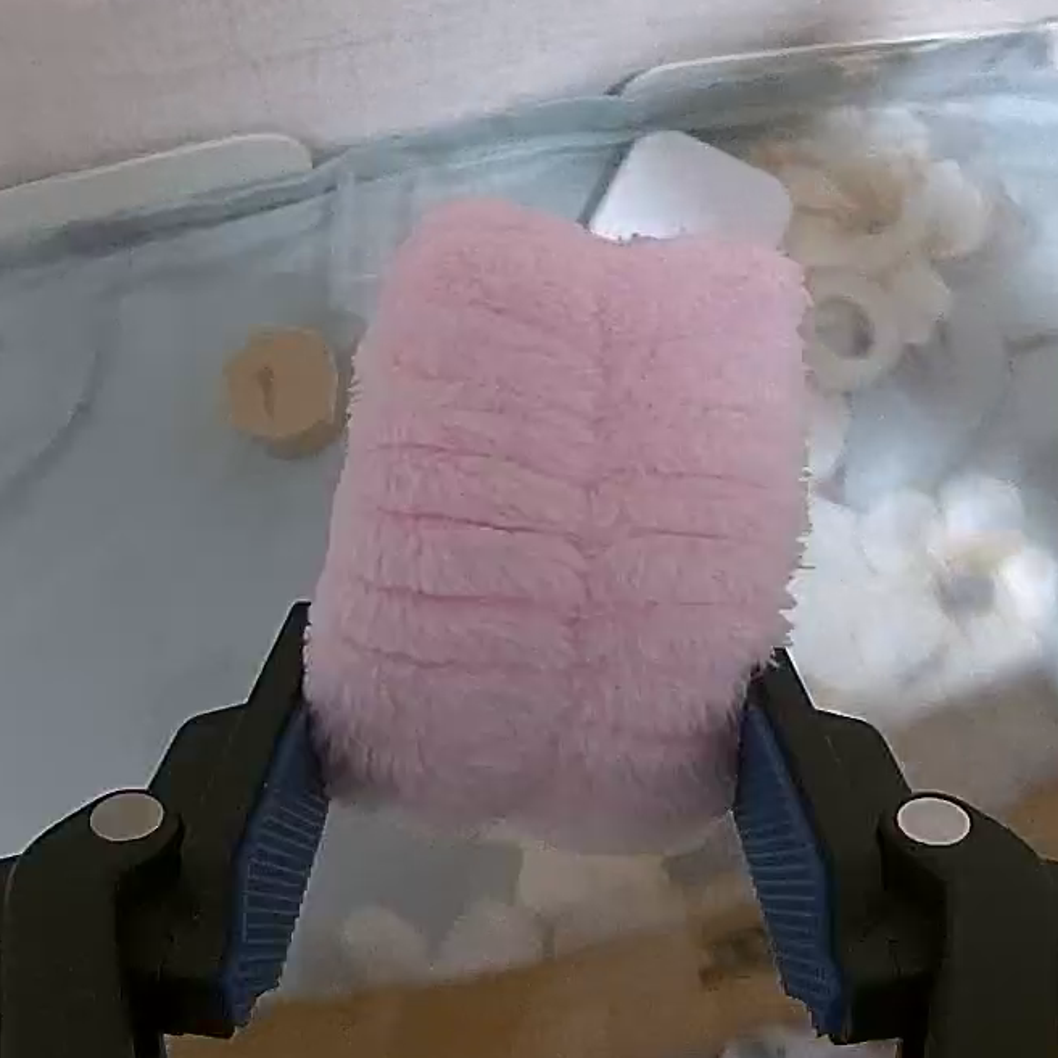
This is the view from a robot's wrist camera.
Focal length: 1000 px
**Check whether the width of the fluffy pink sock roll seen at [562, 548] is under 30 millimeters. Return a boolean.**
False

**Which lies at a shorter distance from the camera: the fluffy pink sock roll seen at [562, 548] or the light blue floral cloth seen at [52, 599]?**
The fluffy pink sock roll

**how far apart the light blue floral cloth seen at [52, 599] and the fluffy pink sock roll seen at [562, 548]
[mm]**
About 246 millimeters

